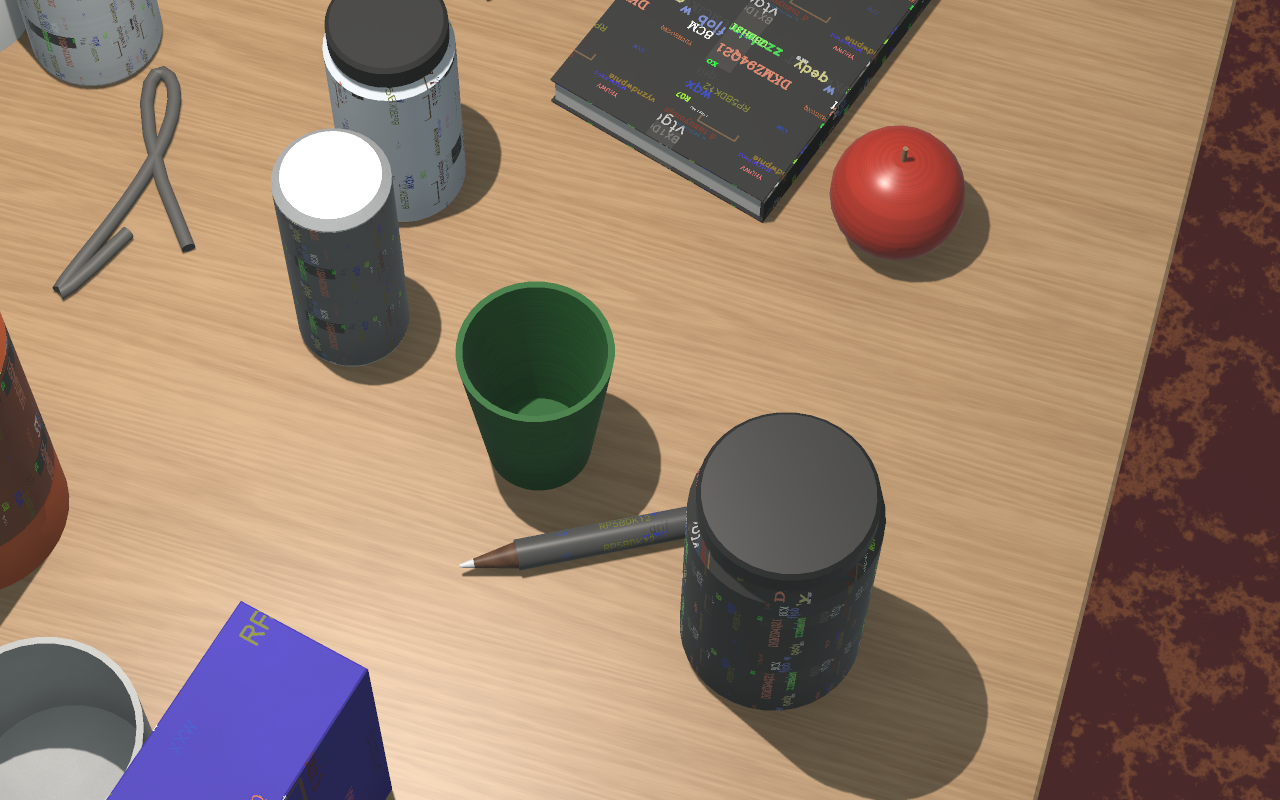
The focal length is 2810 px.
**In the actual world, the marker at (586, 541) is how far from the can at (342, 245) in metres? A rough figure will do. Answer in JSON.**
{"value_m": 0.2}

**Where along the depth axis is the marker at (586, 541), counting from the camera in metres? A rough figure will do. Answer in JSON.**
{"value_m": 1.3}

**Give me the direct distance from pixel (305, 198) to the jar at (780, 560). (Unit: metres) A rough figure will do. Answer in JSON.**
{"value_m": 0.3}

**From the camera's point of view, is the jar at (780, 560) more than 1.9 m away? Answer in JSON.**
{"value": false}

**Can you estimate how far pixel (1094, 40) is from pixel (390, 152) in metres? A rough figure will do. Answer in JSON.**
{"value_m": 0.4}

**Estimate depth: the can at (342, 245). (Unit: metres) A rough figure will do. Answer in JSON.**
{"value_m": 1.2}

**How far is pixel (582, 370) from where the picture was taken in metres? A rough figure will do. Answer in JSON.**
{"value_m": 1.3}

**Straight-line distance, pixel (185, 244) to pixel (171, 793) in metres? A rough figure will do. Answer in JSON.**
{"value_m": 0.4}

